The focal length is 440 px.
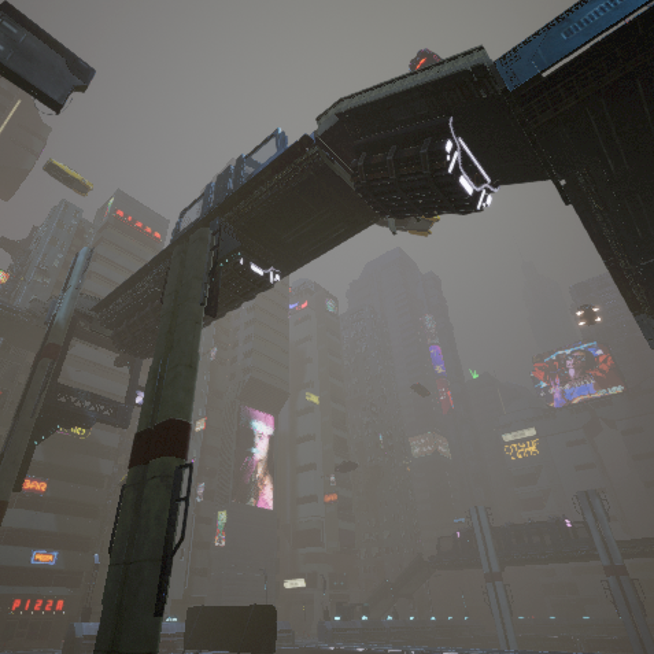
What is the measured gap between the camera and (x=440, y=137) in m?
14.0

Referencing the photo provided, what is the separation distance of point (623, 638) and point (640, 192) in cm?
8305

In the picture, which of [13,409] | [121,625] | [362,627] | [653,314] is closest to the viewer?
[121,625]

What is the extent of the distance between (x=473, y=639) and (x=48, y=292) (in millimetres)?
82547

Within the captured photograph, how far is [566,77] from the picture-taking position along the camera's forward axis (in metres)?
11.4

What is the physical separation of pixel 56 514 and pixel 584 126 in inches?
2004

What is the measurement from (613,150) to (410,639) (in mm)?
69212

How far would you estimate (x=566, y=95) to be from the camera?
11.8 m

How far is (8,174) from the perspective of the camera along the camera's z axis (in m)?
58.5

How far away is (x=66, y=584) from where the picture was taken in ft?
135

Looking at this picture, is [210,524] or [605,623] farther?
[605,623]

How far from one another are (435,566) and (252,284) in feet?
206

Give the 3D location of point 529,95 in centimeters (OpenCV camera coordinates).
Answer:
(527, -616, 1172)

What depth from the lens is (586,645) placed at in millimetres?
76088

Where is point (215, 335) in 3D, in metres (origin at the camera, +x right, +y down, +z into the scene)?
(-19.50, 1.13, 74.26)

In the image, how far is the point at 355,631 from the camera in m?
56.4

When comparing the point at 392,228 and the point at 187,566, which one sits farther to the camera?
the point at 187,566

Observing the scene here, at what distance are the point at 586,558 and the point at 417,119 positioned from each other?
62.7 m

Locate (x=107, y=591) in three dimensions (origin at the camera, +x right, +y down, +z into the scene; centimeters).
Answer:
(-581, 688, 1148)

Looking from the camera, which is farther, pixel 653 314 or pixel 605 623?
pixel 605 623

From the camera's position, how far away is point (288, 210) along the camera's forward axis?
19.2 meters

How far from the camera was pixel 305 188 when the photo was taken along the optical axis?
18.2 meters

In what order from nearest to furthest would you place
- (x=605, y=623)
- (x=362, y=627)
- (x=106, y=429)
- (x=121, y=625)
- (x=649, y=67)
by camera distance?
(x=121, y=625) < (x=649, y=67) < (x=106, y=429) < (x=362, y=627) < (x=605, y=623)
